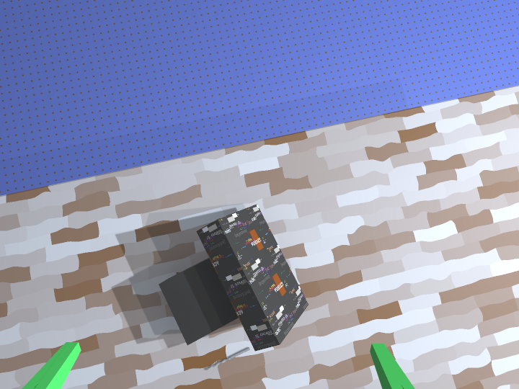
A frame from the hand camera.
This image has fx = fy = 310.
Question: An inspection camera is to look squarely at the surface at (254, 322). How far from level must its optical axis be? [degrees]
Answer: 55 degrees

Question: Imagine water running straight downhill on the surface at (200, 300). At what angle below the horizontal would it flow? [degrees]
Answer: 0 degrees

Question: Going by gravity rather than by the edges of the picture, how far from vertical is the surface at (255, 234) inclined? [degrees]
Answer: 35 degrees

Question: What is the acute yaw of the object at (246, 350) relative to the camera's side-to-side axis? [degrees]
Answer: 24 degrees

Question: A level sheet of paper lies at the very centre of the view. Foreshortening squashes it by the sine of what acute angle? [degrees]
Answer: 82 degrees

